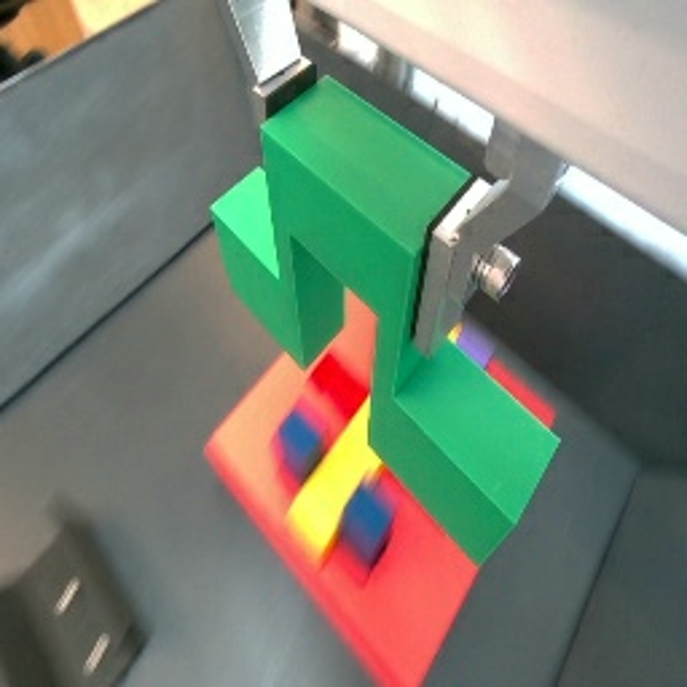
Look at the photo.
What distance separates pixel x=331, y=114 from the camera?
roughly 0.136 m
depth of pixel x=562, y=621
roughly 0.363 m
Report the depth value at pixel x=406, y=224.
roughly 0.115 m
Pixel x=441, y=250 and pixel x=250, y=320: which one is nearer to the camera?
pixel x=441, y=250
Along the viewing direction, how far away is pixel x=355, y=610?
roughly 0.321 m
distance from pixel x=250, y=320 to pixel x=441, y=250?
roughly 0.413 m
